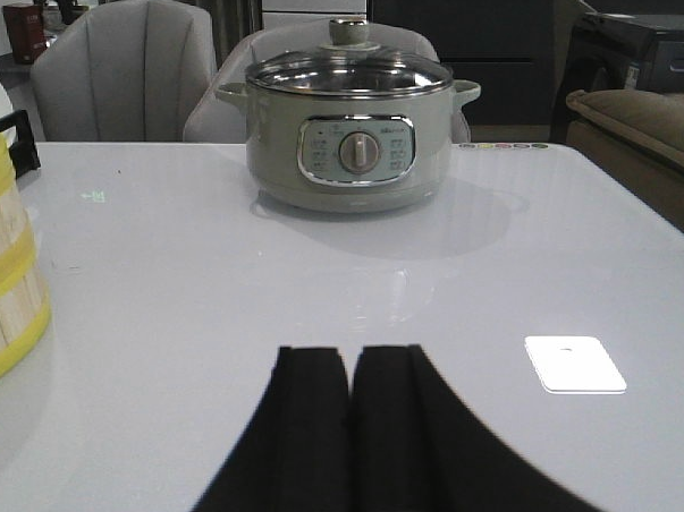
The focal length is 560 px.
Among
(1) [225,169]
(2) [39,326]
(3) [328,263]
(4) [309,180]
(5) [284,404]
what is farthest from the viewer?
(1) [225,169]

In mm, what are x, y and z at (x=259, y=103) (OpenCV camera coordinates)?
(-87, -160, 582)

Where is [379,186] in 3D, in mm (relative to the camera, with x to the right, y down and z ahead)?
(39, -72, 574)

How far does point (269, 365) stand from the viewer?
398mm

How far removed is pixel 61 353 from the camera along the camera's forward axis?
0.409 meters

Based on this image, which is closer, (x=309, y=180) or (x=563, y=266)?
(x=563, y=266)

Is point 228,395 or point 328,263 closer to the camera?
point 228,395

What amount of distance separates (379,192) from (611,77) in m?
1.590

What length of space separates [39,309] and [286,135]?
276mm

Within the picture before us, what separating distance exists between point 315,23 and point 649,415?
0.877 meters

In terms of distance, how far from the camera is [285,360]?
0.110 metres

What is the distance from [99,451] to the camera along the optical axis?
1.087 ft

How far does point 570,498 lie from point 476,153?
802mm

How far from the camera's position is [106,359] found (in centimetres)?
40.5

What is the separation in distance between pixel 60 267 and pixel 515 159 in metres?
0.611

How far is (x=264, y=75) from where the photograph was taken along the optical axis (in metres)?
0.603

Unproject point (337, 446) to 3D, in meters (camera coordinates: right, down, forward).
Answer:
(-0.001, 0.030, 0.089)

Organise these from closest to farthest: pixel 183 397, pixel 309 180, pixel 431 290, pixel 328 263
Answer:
pixel 183 397, pixel 431 290, pixel 328 263, pixel 309 180

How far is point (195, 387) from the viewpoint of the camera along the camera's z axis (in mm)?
379

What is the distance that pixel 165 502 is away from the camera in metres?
0.301

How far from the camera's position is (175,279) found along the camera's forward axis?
503 mm

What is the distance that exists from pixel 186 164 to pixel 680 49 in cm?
153.2

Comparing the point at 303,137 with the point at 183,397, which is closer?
the point at 183,397
